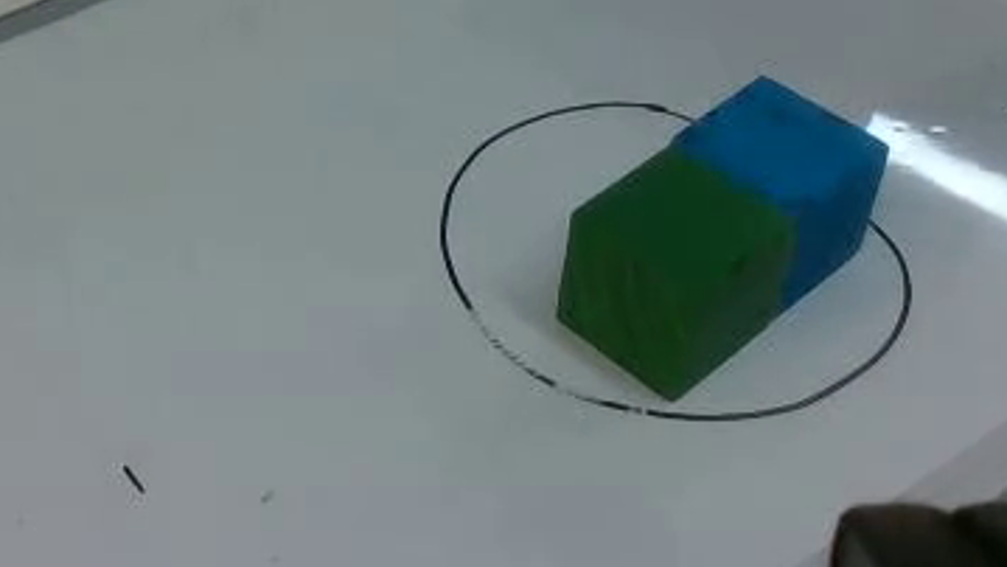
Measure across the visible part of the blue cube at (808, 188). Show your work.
Real size ≈ 6.1 cm
Edges: (740, 91), (852, 250)
Size in pixels = √((852 − 740)² + (250 − 91)²) = 194 px
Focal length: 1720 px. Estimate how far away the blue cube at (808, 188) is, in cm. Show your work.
Depth = focal length × real size ÷ size in pixels = 1720 × 6.1 ÷ 194 = 54.1 cm
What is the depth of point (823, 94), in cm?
63.7
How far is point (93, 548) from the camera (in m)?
0.491
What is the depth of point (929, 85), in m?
0.639
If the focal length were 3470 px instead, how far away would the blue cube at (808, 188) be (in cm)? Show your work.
Depth = focal length × real size ÷ size in pixels = 3470 × 6.1 ÷ 194 = 109.1 cm
